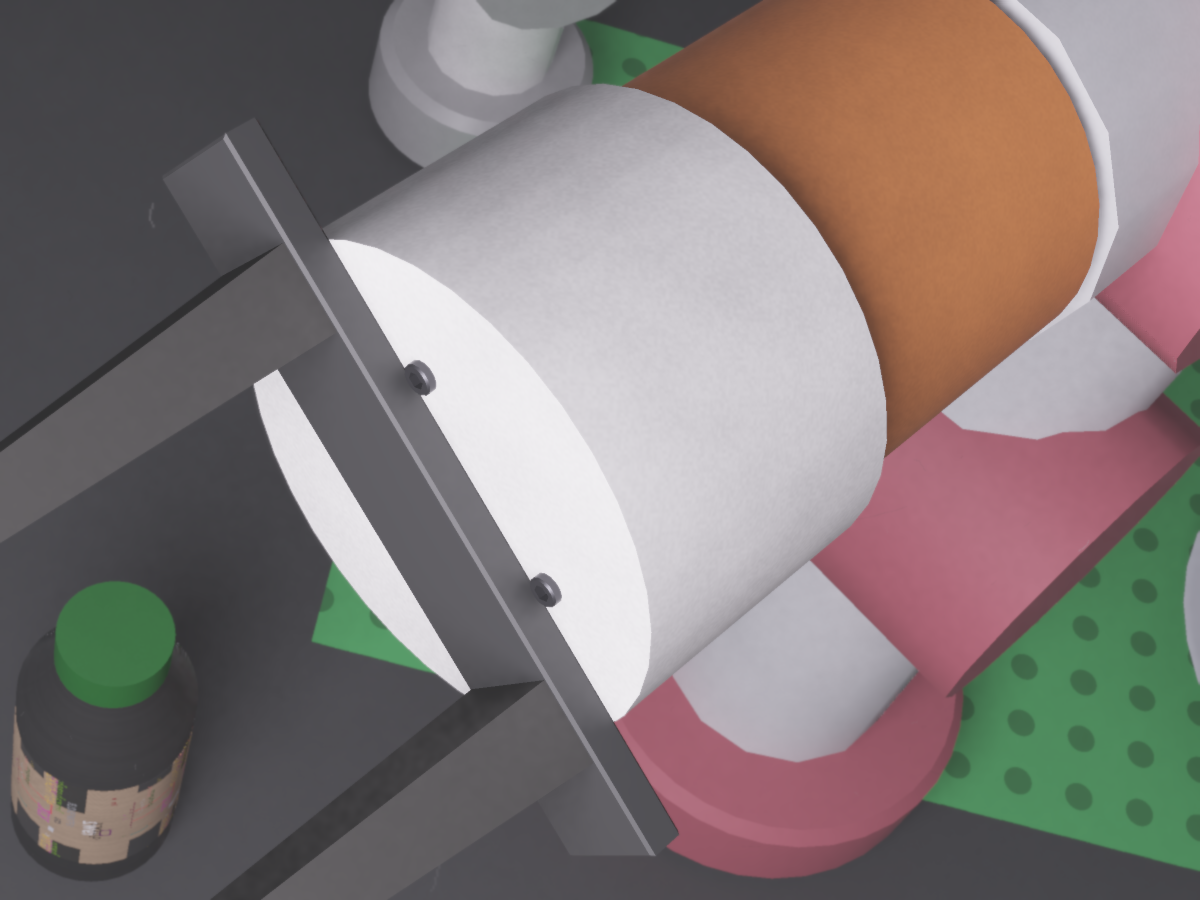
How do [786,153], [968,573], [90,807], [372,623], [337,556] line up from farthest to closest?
[372,623] > [90,807] > [968,573] > [337,556] > [786,153]

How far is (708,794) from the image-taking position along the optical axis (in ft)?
2.205

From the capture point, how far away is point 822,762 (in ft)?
2.255

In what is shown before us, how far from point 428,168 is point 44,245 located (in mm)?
475

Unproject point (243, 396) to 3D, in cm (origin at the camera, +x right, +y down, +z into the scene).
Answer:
(-12.1, -1.8, 74.7)

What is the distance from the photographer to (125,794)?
23.47 inches

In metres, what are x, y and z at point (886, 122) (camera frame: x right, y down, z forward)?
(0.042, -0.048, 0.324)

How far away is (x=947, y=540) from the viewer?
54.3cm

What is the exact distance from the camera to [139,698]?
0.568m

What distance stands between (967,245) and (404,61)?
0.495 m

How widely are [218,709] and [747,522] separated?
0.418 m

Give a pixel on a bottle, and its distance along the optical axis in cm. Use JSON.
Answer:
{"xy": [101, 734], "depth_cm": 57.4}

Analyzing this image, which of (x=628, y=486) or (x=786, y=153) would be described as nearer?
(x=628, y=486)

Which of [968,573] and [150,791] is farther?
[150,791]

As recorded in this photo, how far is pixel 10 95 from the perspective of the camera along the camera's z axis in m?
0.788

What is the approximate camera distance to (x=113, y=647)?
56.2 centimetres

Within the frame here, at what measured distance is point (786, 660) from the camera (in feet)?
2.088

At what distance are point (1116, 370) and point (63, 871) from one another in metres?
0.335
